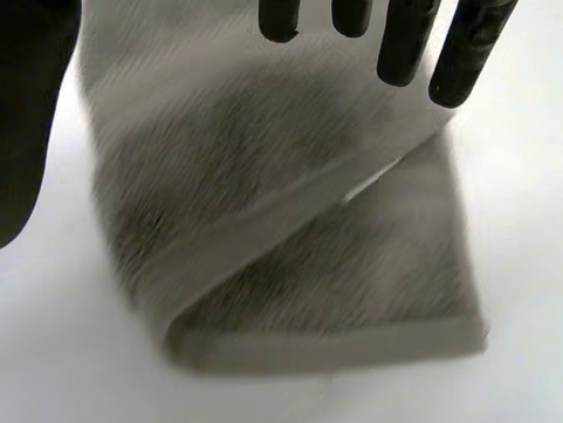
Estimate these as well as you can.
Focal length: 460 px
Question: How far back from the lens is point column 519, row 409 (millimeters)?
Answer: approx. 269 mm

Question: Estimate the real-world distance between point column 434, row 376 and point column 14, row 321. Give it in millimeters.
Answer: approx. 230 mm

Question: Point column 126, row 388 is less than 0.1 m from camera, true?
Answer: no

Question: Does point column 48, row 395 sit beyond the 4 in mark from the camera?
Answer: yes

